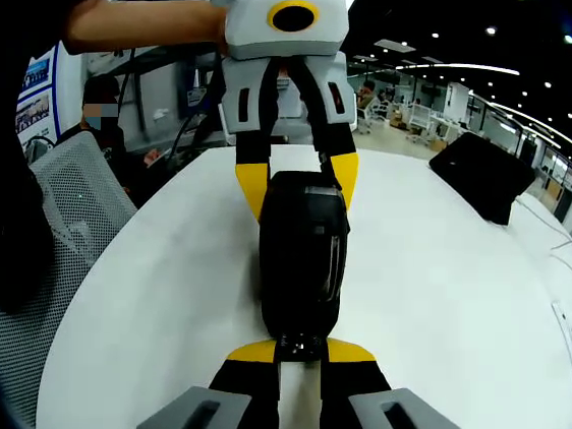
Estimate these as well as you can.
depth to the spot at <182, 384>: 3.7 inches
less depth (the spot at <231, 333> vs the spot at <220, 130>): The spot at <231, 333>
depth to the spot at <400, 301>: 5.8 inches
